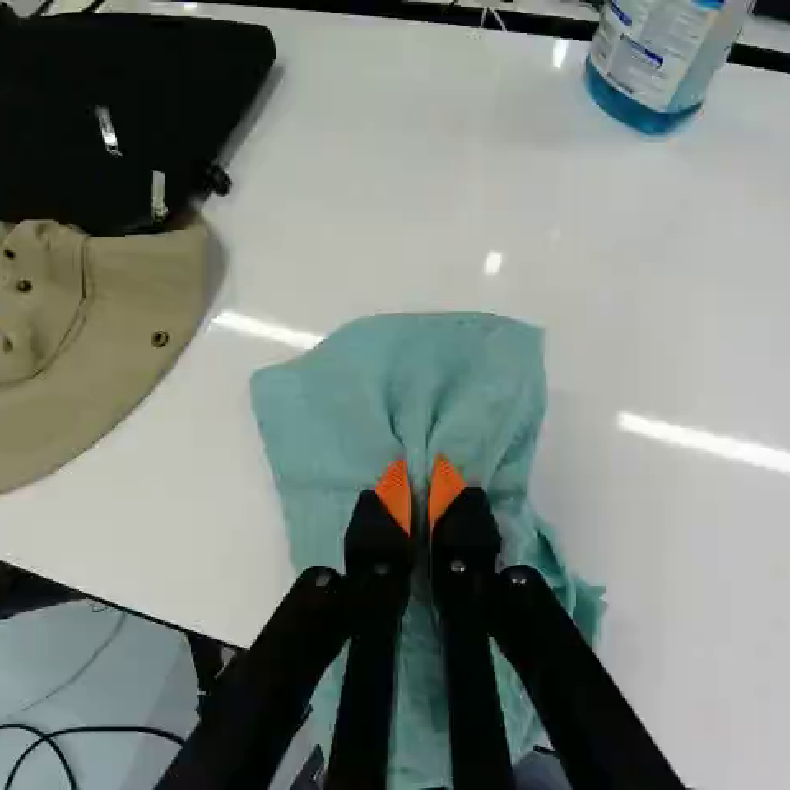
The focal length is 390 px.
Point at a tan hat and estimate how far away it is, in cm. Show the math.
Position in the image: (96, 313)
Edges: (41, 221), (41, 476)
Span in the image = 476 - 221 = 255 px
Actual span ≈ 17.8 cm
Distance = focal length * actual span / span in the image = 390 * 17.8 / 255 = 27.2 cm
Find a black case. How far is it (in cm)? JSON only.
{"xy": [0, 132], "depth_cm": 30.3}
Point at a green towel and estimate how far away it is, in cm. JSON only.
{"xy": [418, 387], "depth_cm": 20.7}
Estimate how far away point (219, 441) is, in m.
0.26
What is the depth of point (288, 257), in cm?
31.0
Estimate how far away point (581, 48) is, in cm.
38.9
